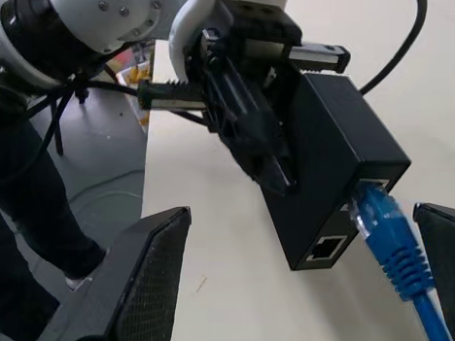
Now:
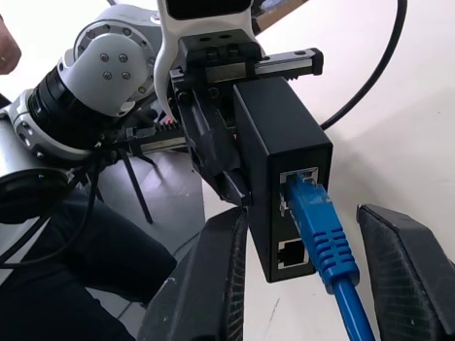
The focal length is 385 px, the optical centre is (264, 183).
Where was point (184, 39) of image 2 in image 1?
[224, 1]
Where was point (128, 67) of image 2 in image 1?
[129, 4]
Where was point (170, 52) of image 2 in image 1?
[201, 9]
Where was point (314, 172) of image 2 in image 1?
moved
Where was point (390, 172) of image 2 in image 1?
hidden
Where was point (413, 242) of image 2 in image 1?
on the gripper
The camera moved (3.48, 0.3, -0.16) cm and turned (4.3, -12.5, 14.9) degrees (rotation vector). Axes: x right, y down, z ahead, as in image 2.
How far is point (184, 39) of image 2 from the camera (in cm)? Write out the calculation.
Same point in image 1: (224, 1)
Lens distortion: small
Without the rotation = (224, 1) rotated by (-4.3, 12.5, -14.9) degrees = (267, 42)
Disparity in x = 267 − 184 = 83 px
Pixels from centre = 267 − 264 = 3 px
Depth = (focal length × move right − pixels from centre × move ahead) ÷ disparity = (385 × 3.48 − 3 × (-0.16)) ÷ 83 = (1339.8 − (-0.48)) ÷ 83 = 1340.28 ÷ 83 = 16.1 cm
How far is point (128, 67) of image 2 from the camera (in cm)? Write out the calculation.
Same point in image 1: (129, 4)
Lens distortion: small
Without the rotation = (129, 4) rotated by (-4.3, 12.5, -14.9) degrees = (186, 74)
Disparity in x = 186 − 128 = 58 px
Pixels from centre = 186 − 264 = -78 px
Depth = (focal length × move right − pixels from centre × move ahead) ÷ disparity = (385 × 3.48 − (-78) × (-0.16)) ÷ 58 = (1339.8 − 12.48) ÷ 58 = 1327.32 ÷ 58 = 22.9 cm
